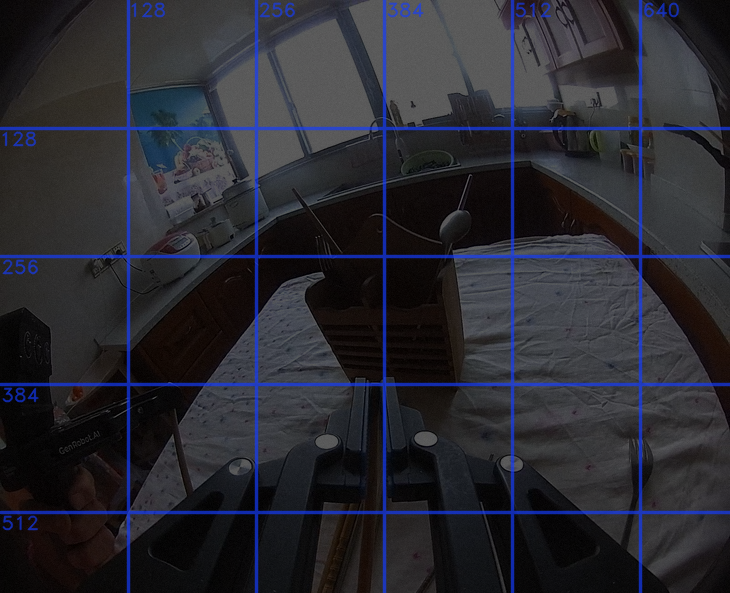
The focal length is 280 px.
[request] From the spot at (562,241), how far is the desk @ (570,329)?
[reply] Estimated: 24.0 cm.
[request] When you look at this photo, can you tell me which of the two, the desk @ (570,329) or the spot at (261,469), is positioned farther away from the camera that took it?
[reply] It would be the desk @ (570,329).
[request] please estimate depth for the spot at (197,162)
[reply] 152.9 cm from the camera.
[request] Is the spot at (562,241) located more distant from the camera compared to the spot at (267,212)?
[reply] no
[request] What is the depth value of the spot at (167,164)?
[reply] Somewhere near 128.7 cm.
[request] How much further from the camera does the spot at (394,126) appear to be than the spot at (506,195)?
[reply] Depth difference is 33.0 cm.
